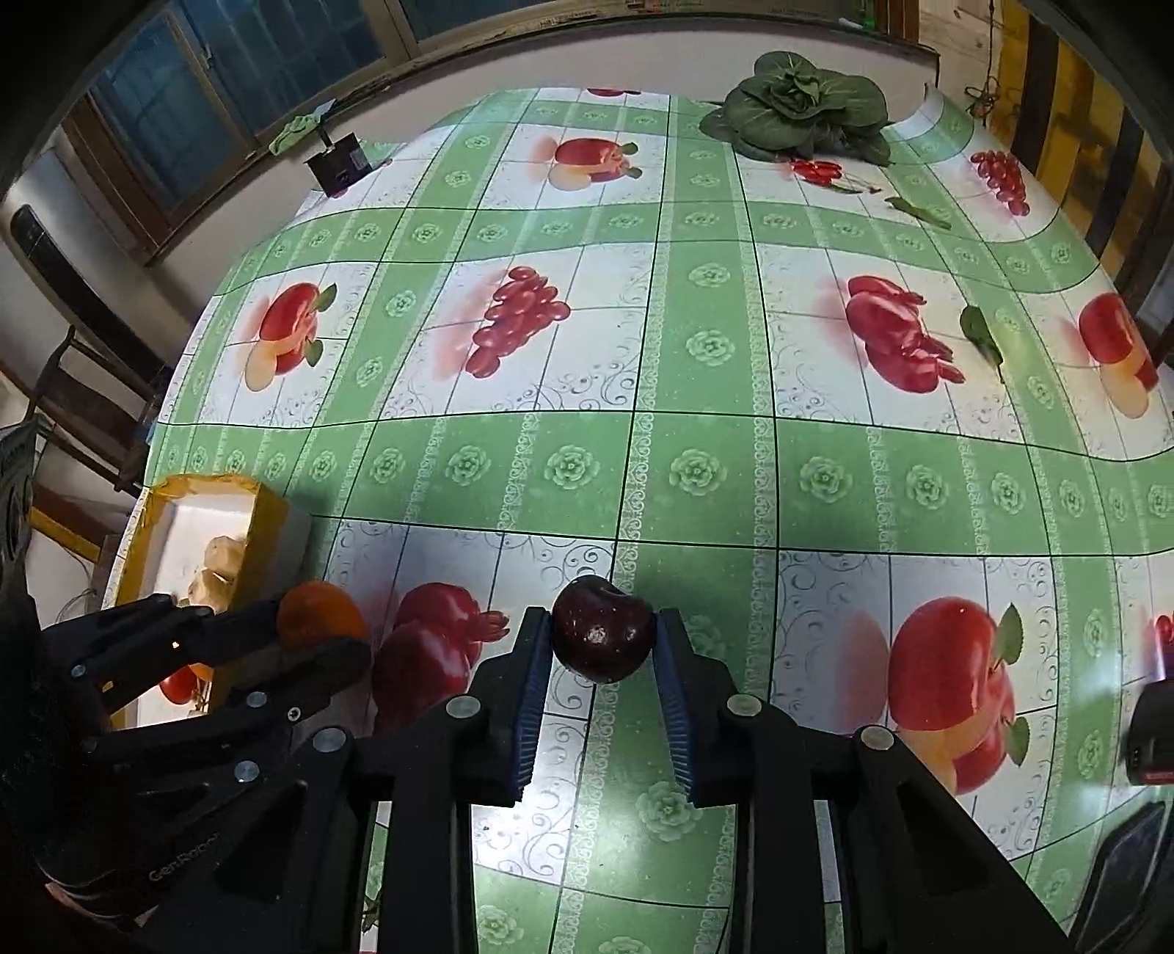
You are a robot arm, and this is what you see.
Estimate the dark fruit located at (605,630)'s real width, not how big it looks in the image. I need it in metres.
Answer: 0.027 metres
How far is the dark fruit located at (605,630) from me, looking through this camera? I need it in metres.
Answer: 0.109 metres
